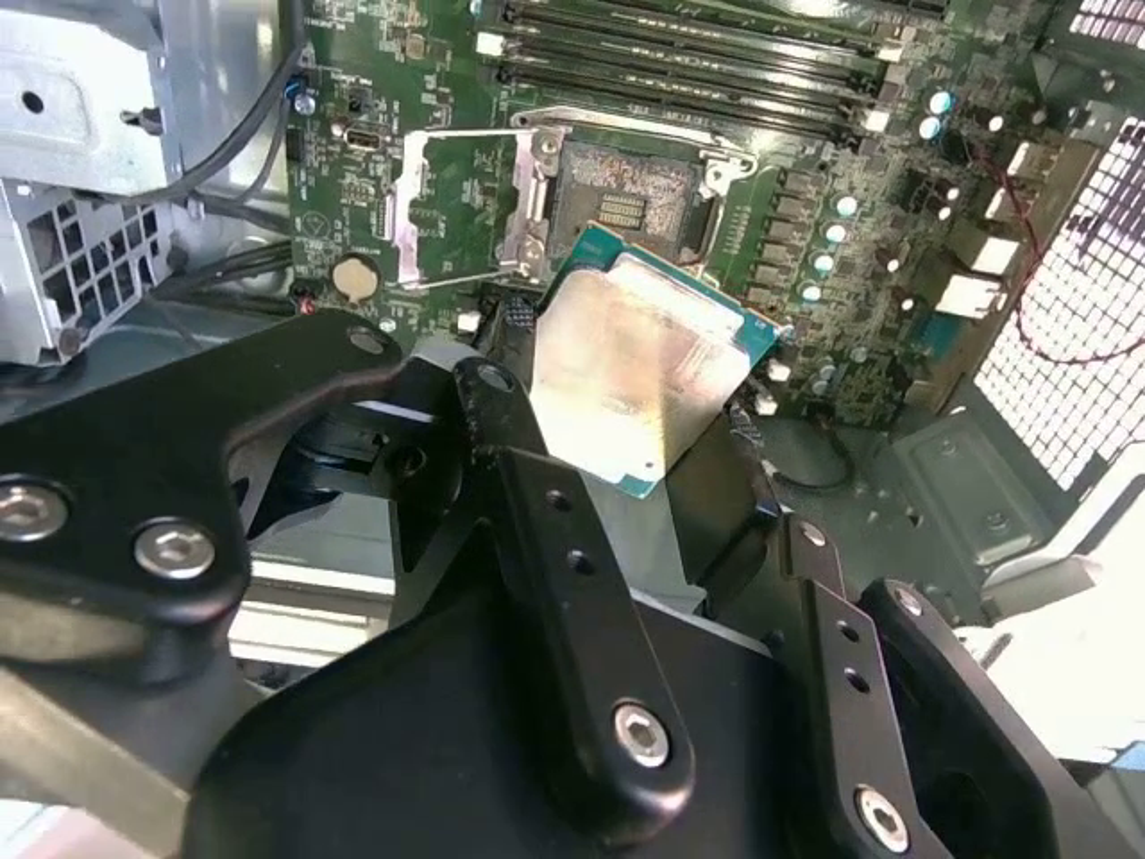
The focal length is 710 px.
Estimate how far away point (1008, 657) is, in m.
0.246
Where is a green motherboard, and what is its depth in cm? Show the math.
Pixel: (784, 147)
Edge pixels: (292, 212), (1006, 212)
Size in pixels = 1006 - 292 = 714 px
Physical size ≈ 30.1 cm
Distance = focal length * physical size / size in pixels = 710 * 30.1 / 714 = 29.9 cm
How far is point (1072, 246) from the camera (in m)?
0.261
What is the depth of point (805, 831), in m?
0.065
